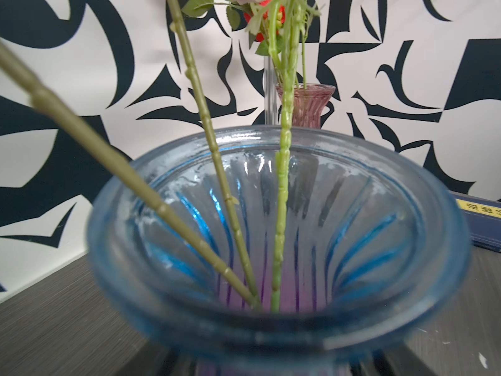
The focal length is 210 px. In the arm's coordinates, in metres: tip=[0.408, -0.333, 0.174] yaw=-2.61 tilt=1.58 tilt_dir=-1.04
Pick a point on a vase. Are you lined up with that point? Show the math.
Vase: at (333, 323)
Spot straight below the gripper: below the picture
Gap right in the picture ~ 0.016 m
Gap up in the picture ~ -0.030 m (as if seen from straight overhead; perspective puts the point's pixel above the landing spot)
Picture right, in the arm's axes = (cos(yaw), sin(yaw)) = (cos(-2.61), sin(-2.61)) = (-0.862, -0.507)
Picture up, in the arm's axes = (-sin(yaw), cos(yaw)) = (0.507, -0.862)
Move = gap right * picture right + gap up * picture up = 0.016 * (-0.862, -0.507) + (-0.030) * (0.507, -0.862) = (-0.029, 0.018) m
Target = tip + move = (0.408, -0.333) + (-0.029, 0.018) = (0.379, -0.315) m
Length of the move = sqrt((-0.029)**2 + 0.018**2) = 0.034 m
Lined up (within 0.02 m)? 0.034 >= 0.02, so no
